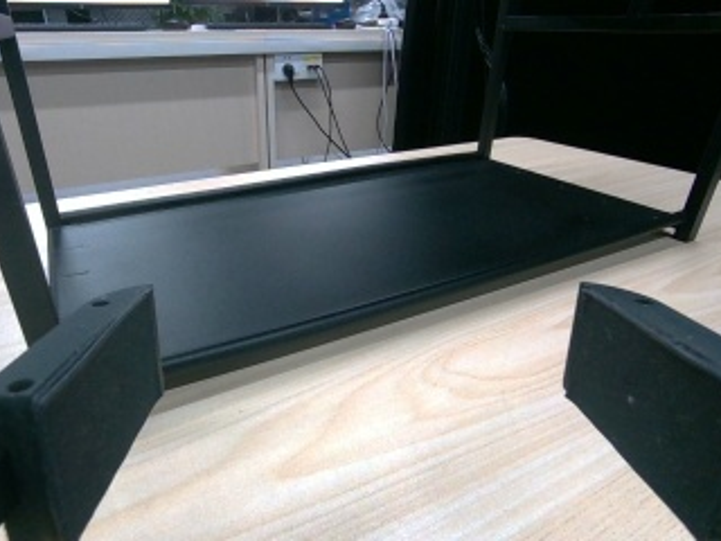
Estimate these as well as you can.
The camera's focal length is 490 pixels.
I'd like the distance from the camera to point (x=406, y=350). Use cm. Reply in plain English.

Maybe 25 cm.

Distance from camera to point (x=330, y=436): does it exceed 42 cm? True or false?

false

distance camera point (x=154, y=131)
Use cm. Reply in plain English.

Approximately 140 cm.

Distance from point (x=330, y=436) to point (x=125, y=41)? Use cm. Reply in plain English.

My estimate is 142 cm.

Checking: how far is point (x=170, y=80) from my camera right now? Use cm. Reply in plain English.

It's about 136 cm away.

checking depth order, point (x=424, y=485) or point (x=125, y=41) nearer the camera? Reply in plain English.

Point (x=424, y=485) is closest.

